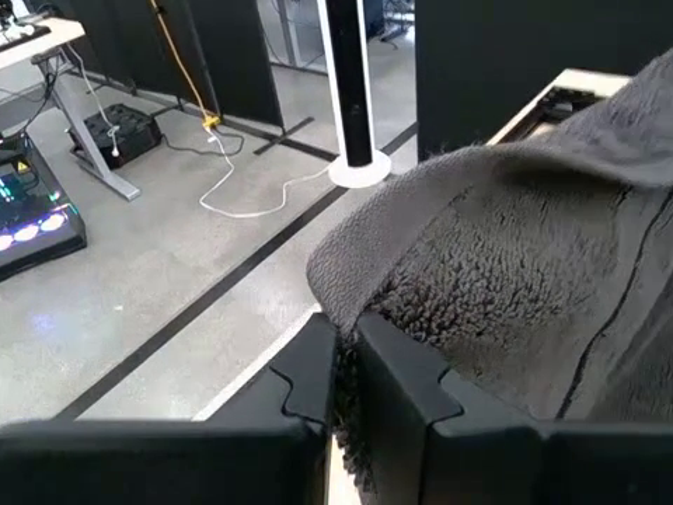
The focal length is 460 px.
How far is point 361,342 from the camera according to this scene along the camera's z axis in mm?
90

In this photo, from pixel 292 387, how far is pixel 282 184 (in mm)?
2320

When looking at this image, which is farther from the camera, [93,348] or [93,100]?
[93,100]

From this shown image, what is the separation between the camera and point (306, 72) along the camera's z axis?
345.2 centimetres

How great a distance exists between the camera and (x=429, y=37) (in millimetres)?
1726

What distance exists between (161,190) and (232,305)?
1057mm

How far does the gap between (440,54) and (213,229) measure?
4.032 feet

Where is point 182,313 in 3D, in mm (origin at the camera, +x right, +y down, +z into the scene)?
(-605, 240, 1747)

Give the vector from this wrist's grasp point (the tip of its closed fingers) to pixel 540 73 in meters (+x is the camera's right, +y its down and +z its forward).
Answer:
(0.676, -0.618, 1.452)

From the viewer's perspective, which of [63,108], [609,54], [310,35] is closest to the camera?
[609,54]

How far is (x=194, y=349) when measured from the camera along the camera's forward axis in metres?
1.607

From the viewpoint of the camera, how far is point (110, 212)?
2.352m

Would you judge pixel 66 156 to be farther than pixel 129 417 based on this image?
Yes

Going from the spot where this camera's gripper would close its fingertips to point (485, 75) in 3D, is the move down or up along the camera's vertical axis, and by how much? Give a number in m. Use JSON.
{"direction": "up", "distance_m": 0.662}

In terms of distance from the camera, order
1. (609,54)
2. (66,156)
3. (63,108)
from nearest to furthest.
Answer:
(609,54) < (63,108) < (66,156)

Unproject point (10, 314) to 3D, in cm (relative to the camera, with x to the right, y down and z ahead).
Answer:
(-142.0, 27.1, 186.9)

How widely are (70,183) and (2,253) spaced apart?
0.769 m

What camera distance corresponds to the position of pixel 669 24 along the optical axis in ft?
4.224

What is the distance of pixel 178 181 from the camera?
249.7 cm

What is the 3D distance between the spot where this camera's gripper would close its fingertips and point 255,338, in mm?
1555

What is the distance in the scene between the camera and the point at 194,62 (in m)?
2.795

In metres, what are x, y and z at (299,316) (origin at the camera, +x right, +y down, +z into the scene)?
(-0.139, 0.234, 1.662)

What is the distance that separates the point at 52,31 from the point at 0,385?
1.457 m

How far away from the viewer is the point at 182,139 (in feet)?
9.443

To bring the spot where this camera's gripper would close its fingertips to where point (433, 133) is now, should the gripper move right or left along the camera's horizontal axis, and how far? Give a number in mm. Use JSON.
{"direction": "right", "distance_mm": 407}

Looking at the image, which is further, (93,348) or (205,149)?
(205,149)

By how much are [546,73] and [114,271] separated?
6.185ft
